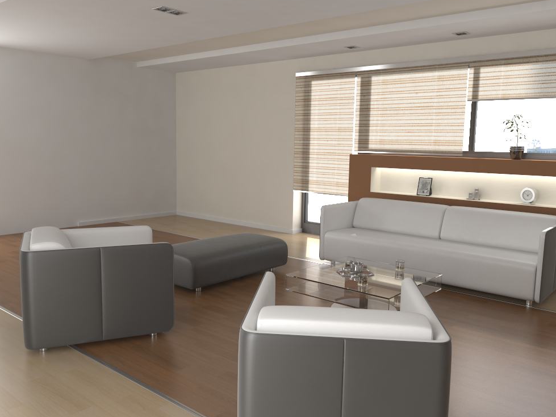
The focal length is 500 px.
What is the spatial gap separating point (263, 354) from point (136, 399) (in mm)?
1167

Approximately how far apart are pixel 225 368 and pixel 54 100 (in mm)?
5767

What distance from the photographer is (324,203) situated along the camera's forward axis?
7331mm

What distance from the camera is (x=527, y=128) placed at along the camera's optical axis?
216 inches

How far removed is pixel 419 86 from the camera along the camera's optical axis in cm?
597

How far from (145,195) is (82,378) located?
605 centimetres

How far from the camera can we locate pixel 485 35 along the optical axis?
17.7ft

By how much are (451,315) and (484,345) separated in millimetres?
610

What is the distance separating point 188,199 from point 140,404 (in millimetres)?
6537

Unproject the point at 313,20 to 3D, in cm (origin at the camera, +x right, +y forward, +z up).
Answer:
(37, 524, 195)

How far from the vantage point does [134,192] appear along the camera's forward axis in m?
8.45

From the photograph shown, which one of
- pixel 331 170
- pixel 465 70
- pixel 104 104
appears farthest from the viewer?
pixel 104 104

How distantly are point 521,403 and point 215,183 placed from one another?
6412 mm

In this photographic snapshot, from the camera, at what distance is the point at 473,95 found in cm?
558

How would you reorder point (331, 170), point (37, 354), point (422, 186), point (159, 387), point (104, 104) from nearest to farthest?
point (159, 387), point (37, 354), point (422, 186), point (331, 170), point (104, 104)

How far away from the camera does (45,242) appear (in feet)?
10.1

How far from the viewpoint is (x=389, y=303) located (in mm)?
3672

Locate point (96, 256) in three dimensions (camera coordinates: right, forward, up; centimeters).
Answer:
(-113, 314, -30)

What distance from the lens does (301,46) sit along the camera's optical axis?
6.20 meters

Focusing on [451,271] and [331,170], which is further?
[331,170]

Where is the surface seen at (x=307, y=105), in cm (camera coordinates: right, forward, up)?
(41, 705, 144)

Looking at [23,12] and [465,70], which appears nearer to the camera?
[23,12]

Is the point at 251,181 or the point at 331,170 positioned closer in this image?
the point at 331,170
